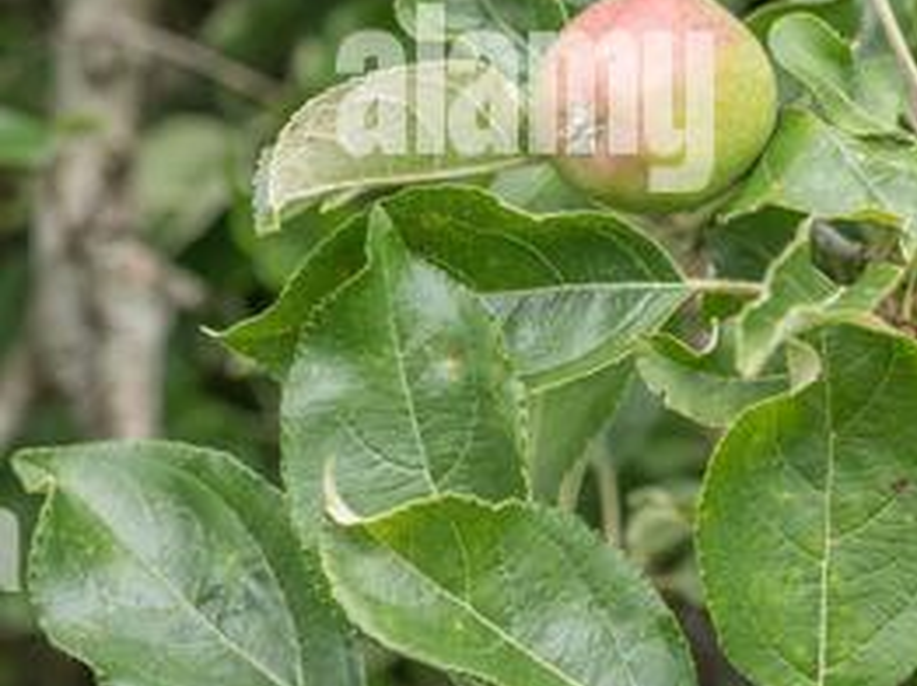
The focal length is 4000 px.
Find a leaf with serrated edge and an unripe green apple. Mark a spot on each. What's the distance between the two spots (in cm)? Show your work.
Leaf with serrated edge: at (512, 274), depth: about 67.8 cm
Unripe green apple: at (656, 99), depth: about 66.3 cm
Offset across the image: about 3.8 cm
Depth offset = 67.8 - 66.3 = 1.5 cm
Distance = sqrt(offset across the image^2 + depth offset^2) = sqrt(3.8^2 + 1.5^2) = 4.1 cm
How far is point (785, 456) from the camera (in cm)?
64.0
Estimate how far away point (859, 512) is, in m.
0.642
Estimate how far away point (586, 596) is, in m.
0.646
